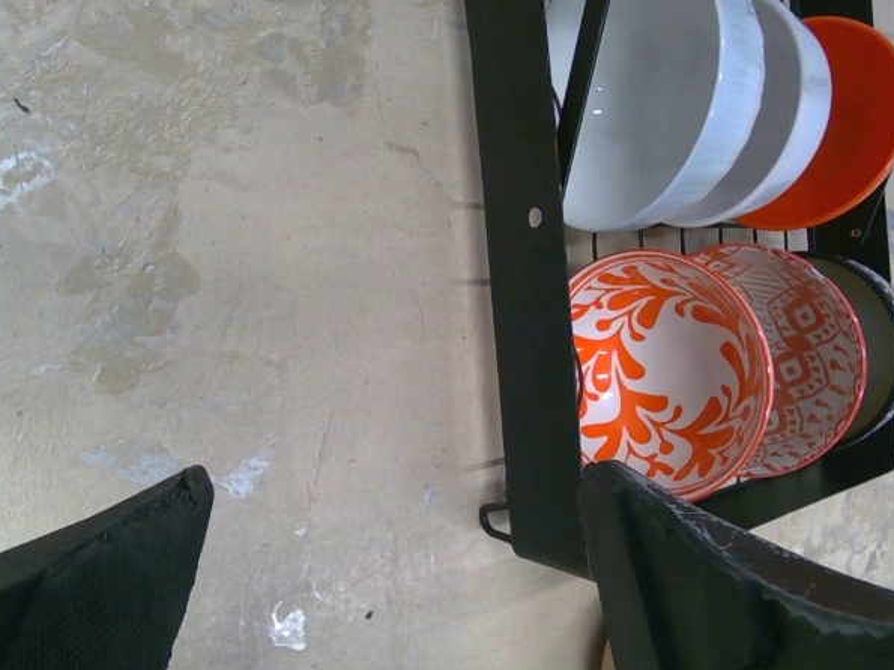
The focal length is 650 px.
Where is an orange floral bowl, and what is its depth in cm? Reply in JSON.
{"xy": [800, 307], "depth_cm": 31.8}
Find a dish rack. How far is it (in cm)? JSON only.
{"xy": [540, 248], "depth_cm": 26.7}
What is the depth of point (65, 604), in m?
0.090
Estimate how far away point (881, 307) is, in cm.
31.7
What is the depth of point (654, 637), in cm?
11.4
